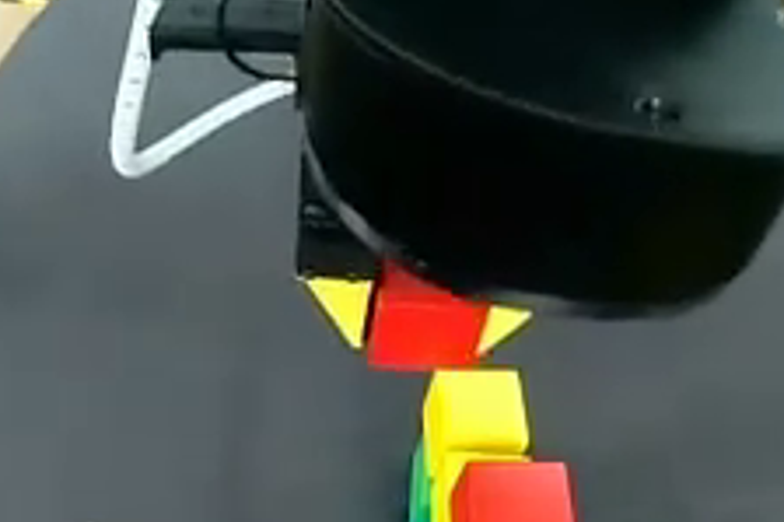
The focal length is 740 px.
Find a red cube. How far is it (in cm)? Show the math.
Pixel: (509, 499)
Endpoints: (453, 520), (572, 520)
Apparent size = 572 − 453 = 119 px
Physical size ≈ 3.4 cm
Depth = focal length × physical size ÷ apparent size = 740 × 3.4 ÷ 119 = 21.1 cm
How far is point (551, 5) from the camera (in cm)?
7.7
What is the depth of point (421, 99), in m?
0.07
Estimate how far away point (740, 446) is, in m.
0.36
